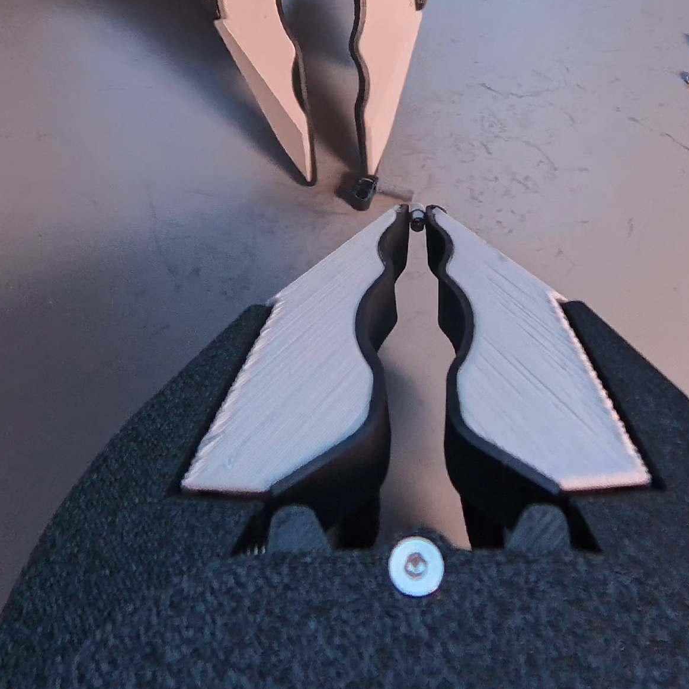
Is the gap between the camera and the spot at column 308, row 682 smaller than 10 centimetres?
yep
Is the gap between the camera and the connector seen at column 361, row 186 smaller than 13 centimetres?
nope
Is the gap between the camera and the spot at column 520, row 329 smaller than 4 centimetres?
nope
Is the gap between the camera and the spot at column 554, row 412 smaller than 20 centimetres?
yep
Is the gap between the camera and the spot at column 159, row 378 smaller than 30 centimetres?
yep
